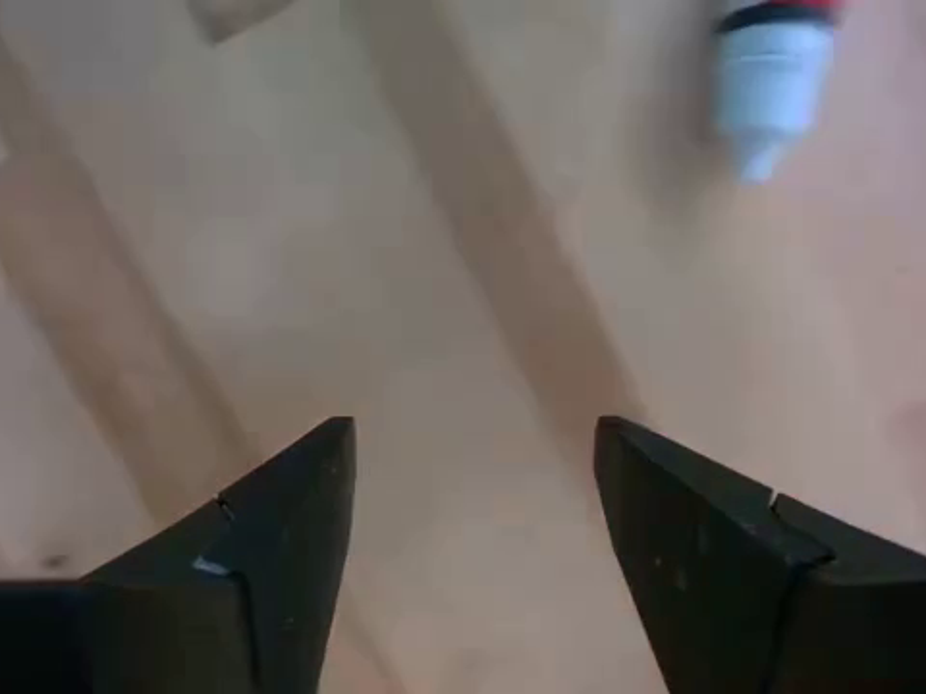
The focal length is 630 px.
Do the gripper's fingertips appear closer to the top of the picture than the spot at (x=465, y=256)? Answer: No.
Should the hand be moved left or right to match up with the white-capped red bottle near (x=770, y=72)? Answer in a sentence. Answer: From the hand's current position, the white-capped red bottle near (x=770, y=72) is to the right.
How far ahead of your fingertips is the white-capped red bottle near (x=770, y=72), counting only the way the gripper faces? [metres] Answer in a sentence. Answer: In the gripper's forward direction, the gap from the tips to the white-capped red bottle near (x=770, y=72) measures 0.02 m.
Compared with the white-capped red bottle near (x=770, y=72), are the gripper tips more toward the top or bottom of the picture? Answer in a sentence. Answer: The gripper tips are nearer the bottom of the picture than the white-capped red bottle near (x=770, y=72).
